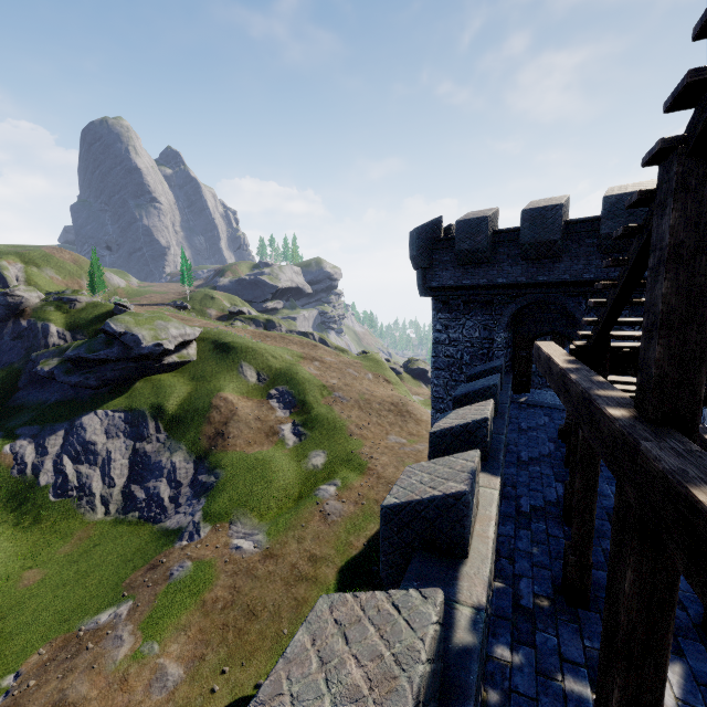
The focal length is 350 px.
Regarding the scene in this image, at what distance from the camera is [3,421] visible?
124 ft

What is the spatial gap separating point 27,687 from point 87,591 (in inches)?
288

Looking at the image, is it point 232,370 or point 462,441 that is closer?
point 462,441

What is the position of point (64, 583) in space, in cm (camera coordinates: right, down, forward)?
(-1974, 1574, 2416)

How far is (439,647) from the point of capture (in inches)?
114

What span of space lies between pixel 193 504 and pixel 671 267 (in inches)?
1305

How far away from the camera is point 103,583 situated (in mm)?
23547

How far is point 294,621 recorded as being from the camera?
1722 cm

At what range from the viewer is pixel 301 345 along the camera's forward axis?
58.0 meters

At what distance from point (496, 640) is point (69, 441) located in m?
43.4

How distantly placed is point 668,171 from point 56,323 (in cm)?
6374

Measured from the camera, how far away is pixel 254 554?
21844 millimetres

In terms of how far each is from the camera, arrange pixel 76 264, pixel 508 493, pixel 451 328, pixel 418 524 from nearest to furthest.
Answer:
pixel 418 524
pixel 508 493
pixel 451 328
pixel 76 264

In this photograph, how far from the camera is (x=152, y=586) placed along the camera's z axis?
20984mm

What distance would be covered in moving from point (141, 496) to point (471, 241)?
1359 inches

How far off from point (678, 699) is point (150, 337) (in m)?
47.6

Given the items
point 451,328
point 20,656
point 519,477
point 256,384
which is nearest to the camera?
point 519,477

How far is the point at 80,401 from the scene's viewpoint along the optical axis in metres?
39.4

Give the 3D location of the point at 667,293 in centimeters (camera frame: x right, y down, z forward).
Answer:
(186, -36, 210)

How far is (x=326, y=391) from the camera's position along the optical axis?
43125 millimetres

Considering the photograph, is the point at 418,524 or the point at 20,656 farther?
the point at 20,656

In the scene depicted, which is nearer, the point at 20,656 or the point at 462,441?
the point at 462,441

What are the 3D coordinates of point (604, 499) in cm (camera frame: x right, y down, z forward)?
(548, 319, 770)
